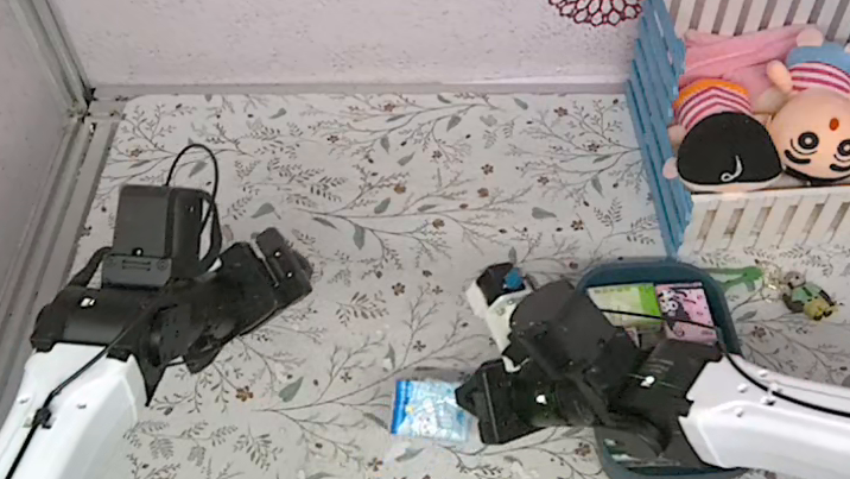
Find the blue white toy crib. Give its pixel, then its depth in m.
(680, 0), 1.098 m
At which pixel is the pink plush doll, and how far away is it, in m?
(721, 144), 1.030 m
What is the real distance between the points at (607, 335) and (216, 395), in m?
0.483
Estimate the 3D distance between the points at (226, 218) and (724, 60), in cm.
66.7
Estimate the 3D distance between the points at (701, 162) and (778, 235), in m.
0.138
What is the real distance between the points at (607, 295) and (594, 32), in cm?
42.9
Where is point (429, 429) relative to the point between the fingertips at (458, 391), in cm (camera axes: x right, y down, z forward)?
-2.8, 3.5, -0.6
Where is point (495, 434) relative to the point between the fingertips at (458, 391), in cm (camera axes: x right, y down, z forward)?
3.0, 0.9, -10.9
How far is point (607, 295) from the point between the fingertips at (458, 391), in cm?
21.2
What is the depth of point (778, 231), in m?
1.048
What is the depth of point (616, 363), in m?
0.667
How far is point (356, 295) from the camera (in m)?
1.031
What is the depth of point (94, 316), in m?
0.566
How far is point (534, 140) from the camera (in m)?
1.194
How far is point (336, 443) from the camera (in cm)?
91.9
